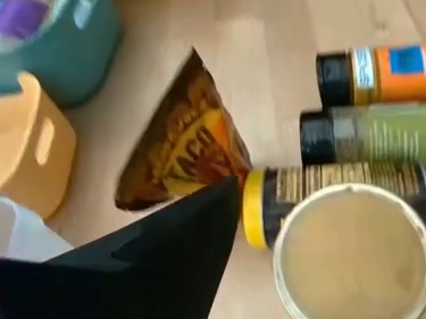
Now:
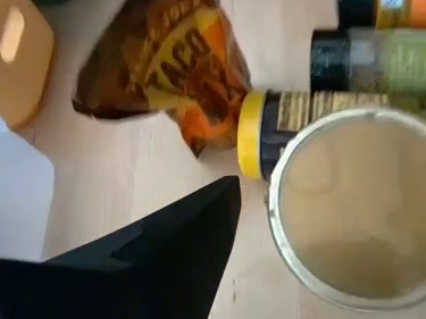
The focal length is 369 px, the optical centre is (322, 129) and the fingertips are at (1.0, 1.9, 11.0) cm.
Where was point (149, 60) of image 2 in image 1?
[168, 157]
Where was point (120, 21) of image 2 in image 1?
[148, 132]
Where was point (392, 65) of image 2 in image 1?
[370, 137]
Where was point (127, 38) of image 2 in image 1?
[153, 144]
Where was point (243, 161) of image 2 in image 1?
[249, 232]
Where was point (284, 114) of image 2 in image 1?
[282, 188]
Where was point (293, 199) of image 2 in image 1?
[293, 262]
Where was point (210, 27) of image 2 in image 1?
[215, 124]
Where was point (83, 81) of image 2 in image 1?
[121, 182]
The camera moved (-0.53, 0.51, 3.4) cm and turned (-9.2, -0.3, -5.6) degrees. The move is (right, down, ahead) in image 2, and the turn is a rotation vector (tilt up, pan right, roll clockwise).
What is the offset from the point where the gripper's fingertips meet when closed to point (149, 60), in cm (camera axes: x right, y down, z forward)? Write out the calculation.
Same point in image 1: (168, 157)
Lens distortion: small
Without the rotation = (168, 157) rotated by (9.2, 0.3, 5.6) degrees = (171, 83)
Shift in y = 83 − 60 = 23 px
Pixels from centre = 83 − 129 = -46 px
Depth = (focal length × move down − pixels from centre × move ahead) ÷ shift = (369 × 0.51 − (-46) × 3.4) ÷ 23 = (188.19 − (-156.4)) ÷ 23 = 344.59 ÷ 23 = 15.0 cm
Right of the camera = (x − centre x) × depth ÷ focal length = (149 − 322) × 15.0 ÷ 369 = -7.0 cm
Down from the camera = (y − centre y) × depth ÷ focal length = (60 − 129) × 15.0 ÷ 369 = -2.8 cm
Offset = (right, down, depth) − fingertips = (-7.0, -2.8, 15.0) − (1.0, 1.9, 11.0) = (-8.0, -4.7, 4.0) cm
Between the fingers? no
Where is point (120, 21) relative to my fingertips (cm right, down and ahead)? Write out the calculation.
Same point in image 1: (148, 132)
Lens distortion: small
Without the rotation = (148, 132) rotated by (9.2, 0.3, 5.6) degrees = (151, 55)
Shift in y = 55 − 21 = 34 px
Pixels from centre = 55 − 129 = -74 px
Depth = (focal length × move down − pixels from centre × move ahead) ÷ shift = (369 × 0.51 − (-74) × 3.4) ÷ 34 = (188.19 − (-251.6)) ÷ 34 = 439.79 ÷ 34 = 12.9 cm
Right of the camera = (x − centre x) × depth ÷ focal length = (120 − 322) × 12.9 ÷ 369 = -7.1 cm
Down from the camera = (y − centre y) × depth ÷ focal length = (21 − 129) × 12.9 ÷ 369 = -3.8 cm
Offset = (right, down, depth) − fingertips = (-7.1, -3.8, 12.9) − (1.0, 1.9, 11.0) = (-8.1, -5.7, 1.9) cm
Between the fingers? no
